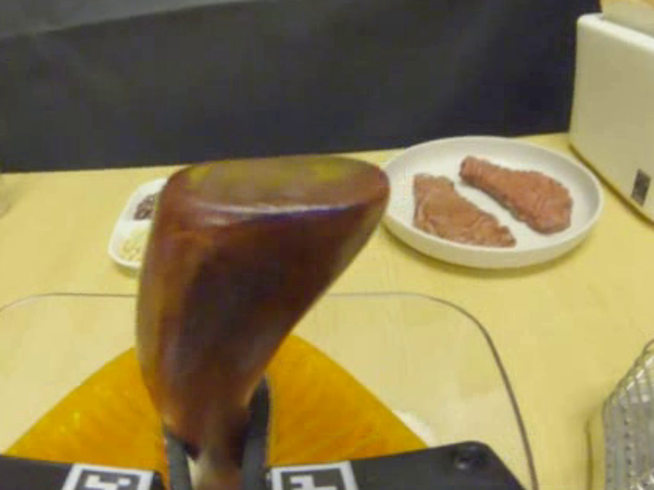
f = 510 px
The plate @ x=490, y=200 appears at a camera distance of 48.3 centimetres.
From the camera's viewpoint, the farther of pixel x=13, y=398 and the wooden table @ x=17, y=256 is the wooden table @ x=17, y=256.
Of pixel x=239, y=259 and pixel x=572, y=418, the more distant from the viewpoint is pixel x=572, y=418.
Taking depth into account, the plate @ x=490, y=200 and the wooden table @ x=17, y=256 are 46.4 centimetres apart.
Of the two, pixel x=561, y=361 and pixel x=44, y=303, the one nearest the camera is pixel x=561, y=361.
